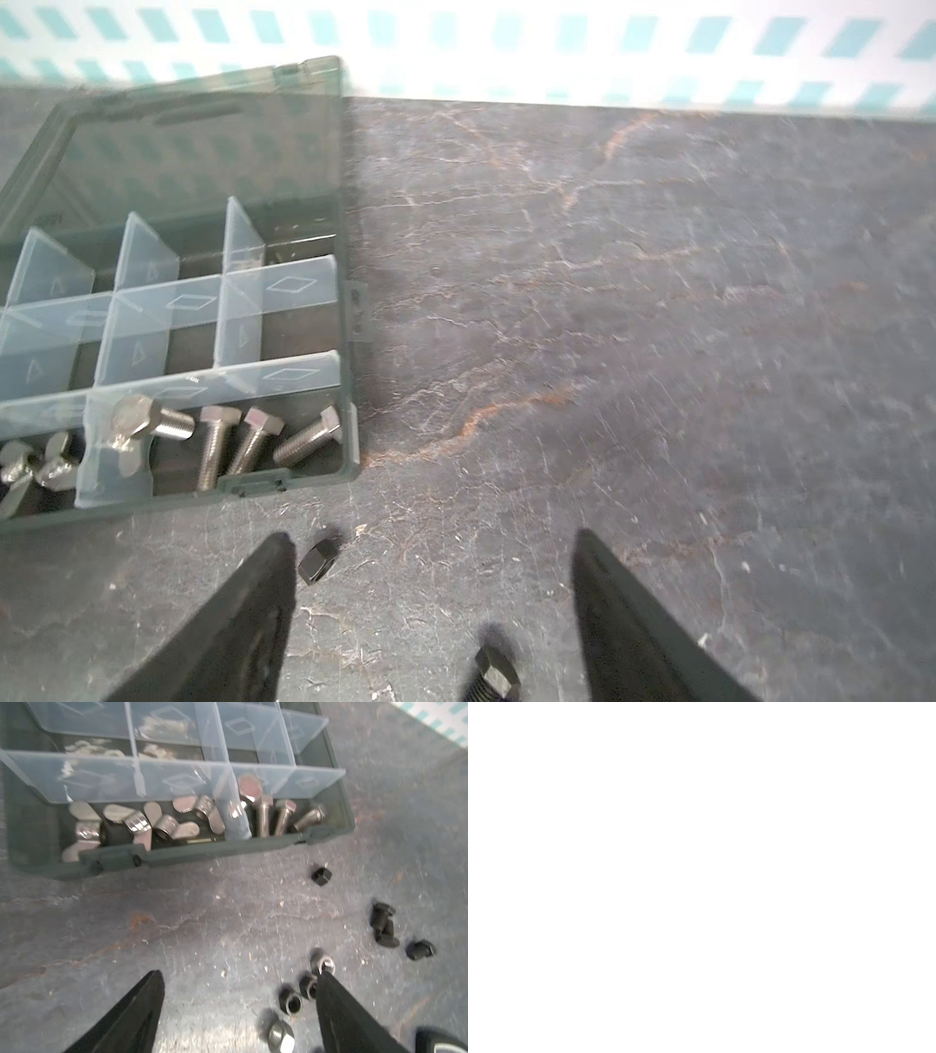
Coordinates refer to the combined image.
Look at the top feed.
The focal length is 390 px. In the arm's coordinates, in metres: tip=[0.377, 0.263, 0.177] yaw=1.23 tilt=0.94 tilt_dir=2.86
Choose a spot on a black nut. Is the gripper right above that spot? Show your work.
Black nut: pixel (318, 562)
Where the gripper would land: (448, 552)
Gap right in the image ≈ -0.074 m
Gap up in the image ≈ -0.005 m
Image right, in the arm's axes = (cos(yaw), sin(yaw)) = (cos(1.23), sin(1.23)) = (0.334, 0.942)
Image up, in the arm's axes = (-sin(yaw), cos(yaw)) = (-0.942, 0.334)
Move = gap right · image right + gap up · image up = -0.074 · (0.334, 0.942) + (-0.005) · (-0.942, 0.334) = (-0.020, -0.071) m
Goal = tip + move = (0.377, 0.263) + (-0.020, -0.071) = (0.357, 0.192) m
Length of the move = √((-0.020)² + (-0.071)²) = 0.074 m
Lined up (within 0.02 m)? 0.074 ≥ 0.02, so no
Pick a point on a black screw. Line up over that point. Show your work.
Black screw: pixel (490, 673)
Where the gripper would land: (448, 552)
Gap right in the image ≈ 0.021 m
Gap up in the image ≈ -0.052 m
Image right, in the arm's axes = (cos(yaw), sin(yaw)) = (cos(1.23), sin(1.23)) = (0.334, 0.942)
Image up, in the arm's axes = (-sin(yaw), cos(yaw)) = (-0.942, 0.334)
Move = gap right · image right + gap up · image up = 0.021 · (0.334, 0.942) + (-0.052) · (-0.942, 0.334) = (0.056, 0.002) m
Goal = tip + move = (0.377, 0.263) + (0.056, 0.002) = (0.433, 0.265) m
Length of the move = √(0.056² + 0.002²) = 0.056 m
Lined up before the move (within 0.02 m)? 0.056 ≥ 0.02, so no
